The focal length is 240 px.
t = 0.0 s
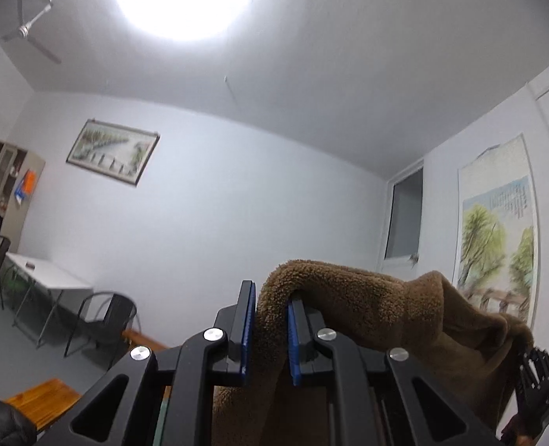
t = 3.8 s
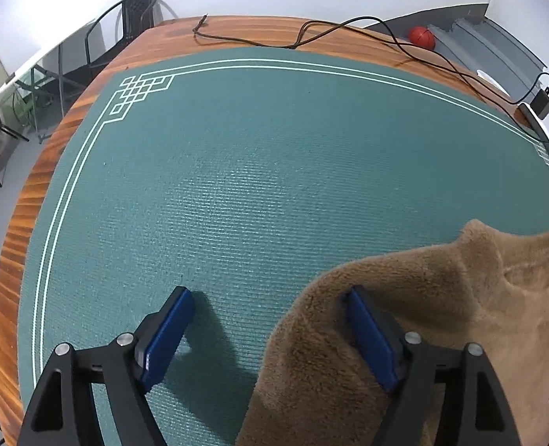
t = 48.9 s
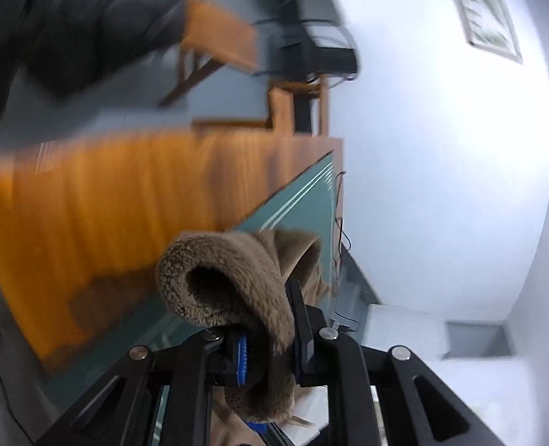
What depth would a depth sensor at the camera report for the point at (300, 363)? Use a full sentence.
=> The camera sees the point at (300, 363) at a depth of 0.06 meters.
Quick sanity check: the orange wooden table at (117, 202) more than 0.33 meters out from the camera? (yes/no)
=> no
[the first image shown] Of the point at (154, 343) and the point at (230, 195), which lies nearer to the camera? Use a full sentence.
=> Between the point at (154, 343) and the point at (230, 195), the one more in the foreground is the point at (154, 343).
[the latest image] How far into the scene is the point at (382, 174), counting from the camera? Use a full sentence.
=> Along the camera's viewing axis, the point at (382, 174) is 2.04 meters out.
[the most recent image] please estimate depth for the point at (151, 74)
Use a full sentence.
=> The point at (151, 74) appears at a camera distance of 0.91 meters.
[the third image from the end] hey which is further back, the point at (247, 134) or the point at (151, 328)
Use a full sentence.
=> Between the point at (247, 134) and the point at (151, 328), the object deeper in the scene is the point at (247, 134).
